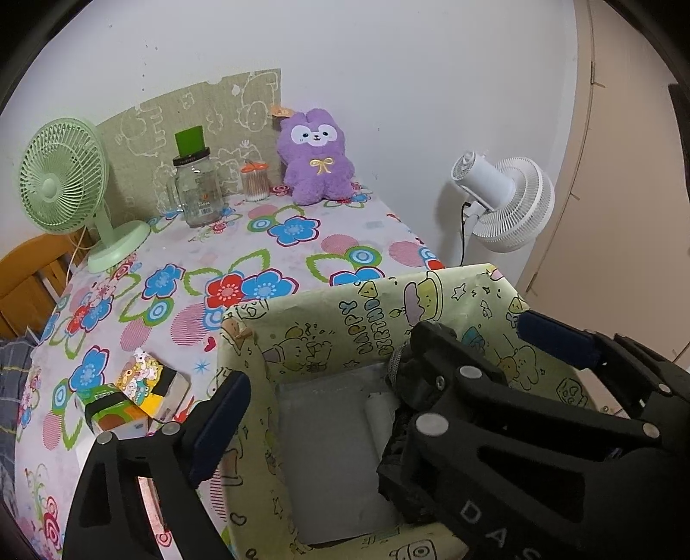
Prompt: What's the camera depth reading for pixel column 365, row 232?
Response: 15.7 in.

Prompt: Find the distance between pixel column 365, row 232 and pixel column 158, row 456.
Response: 15.2 in.

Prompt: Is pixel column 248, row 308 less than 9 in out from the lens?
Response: Yep.

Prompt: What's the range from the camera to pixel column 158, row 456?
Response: 2.1 in.

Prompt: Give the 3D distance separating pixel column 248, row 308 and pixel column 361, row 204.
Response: 15.2 in.

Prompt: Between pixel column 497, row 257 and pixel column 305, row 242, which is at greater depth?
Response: Pixel column 497, row 257.

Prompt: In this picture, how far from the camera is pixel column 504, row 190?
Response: 21.3 in.

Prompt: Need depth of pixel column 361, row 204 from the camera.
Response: 18.7 in.

